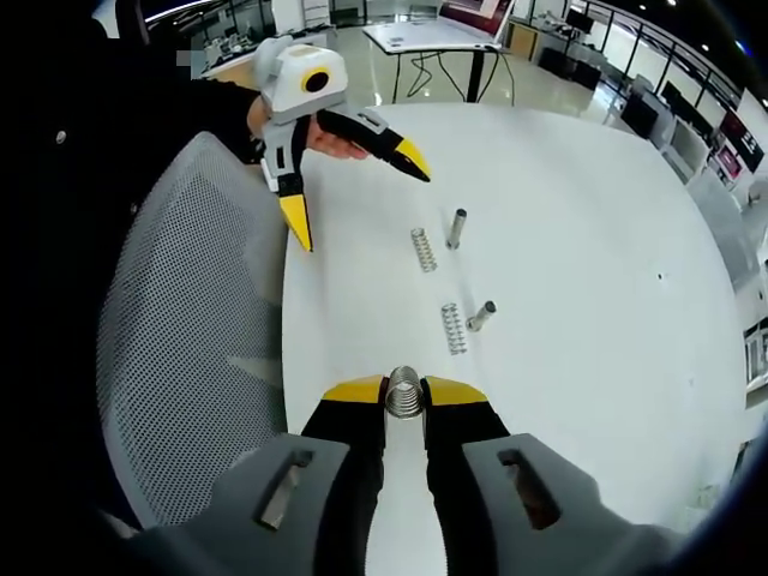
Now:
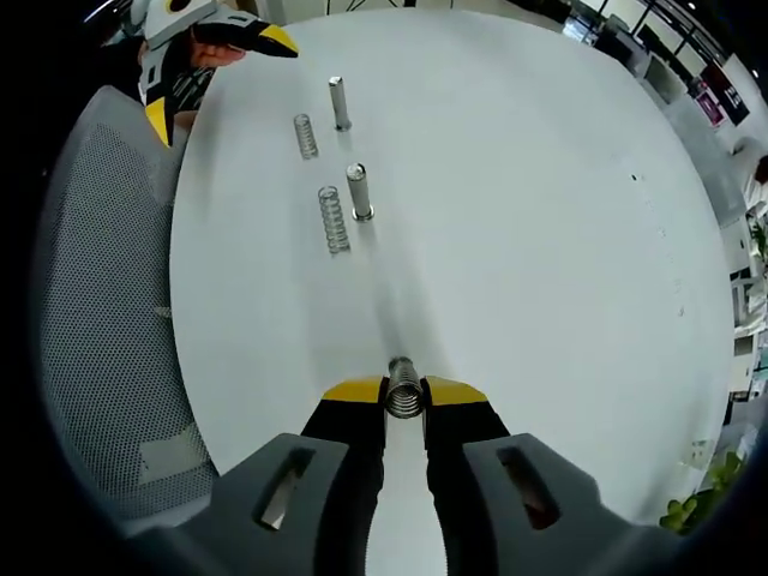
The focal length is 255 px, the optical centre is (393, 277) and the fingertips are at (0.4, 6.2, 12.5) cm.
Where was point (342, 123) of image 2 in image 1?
[453, 242]
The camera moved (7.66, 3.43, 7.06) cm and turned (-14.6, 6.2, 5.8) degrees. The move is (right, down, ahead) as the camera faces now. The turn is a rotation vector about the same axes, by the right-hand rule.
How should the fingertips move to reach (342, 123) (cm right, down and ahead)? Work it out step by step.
Same point in image 1: (453, 242)
Lens distortion: too large to triangulate
Depth ~ 21.1 cm
Right of the camera ~ -5.0 cm
Down from the camera ~ -15.0 cm
Offset = (right, down, depth) - fingertips = (-5.0, -15.0, 21.1) - (0.4, 6.2, 12.5) = (-5.4, -21.2, 8.6) cm
Between the fingers? no
